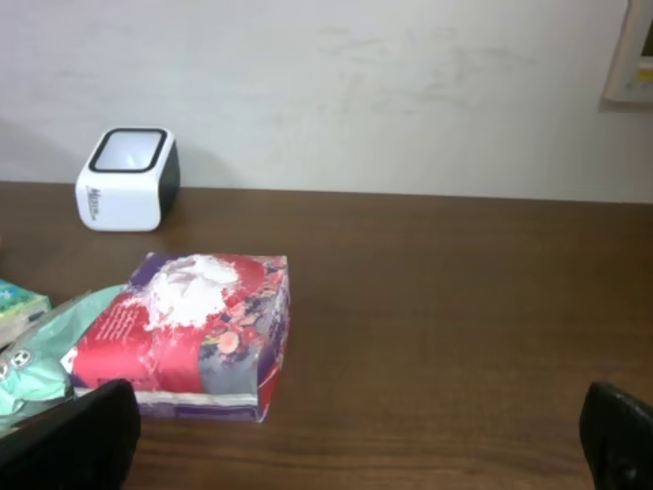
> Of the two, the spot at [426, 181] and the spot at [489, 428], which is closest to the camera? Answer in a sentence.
Looking at the spot at [426, 181] and the spot at [489, 428], what sits nearer the lens is the spot at [489, 428].
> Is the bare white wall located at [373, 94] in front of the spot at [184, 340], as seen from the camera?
no
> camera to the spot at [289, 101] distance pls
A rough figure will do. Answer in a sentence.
From the viewpoint of this photo, the spot at [289, 101] is 57 cm away.
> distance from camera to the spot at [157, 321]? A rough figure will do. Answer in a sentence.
From the lens, the spot at [157, 321] is about 29 cm away.
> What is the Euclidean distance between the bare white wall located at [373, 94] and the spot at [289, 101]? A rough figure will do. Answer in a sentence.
Measured in 3D, the distance from the bare white wall located at [373, 94] to the spot at [289, 101] is 11 cm.
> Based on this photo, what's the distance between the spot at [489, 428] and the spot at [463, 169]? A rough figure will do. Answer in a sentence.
The distance separating the spot at [489, 428] and the spot at [463, 169] is roughly 40 cm.
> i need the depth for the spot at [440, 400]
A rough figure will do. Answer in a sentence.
From where the picture was taken, the spot at [440, 400] is about 31 cm away.
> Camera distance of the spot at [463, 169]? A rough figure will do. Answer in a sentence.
The camera is separated from the spot at [463, 169] by 60 cm.
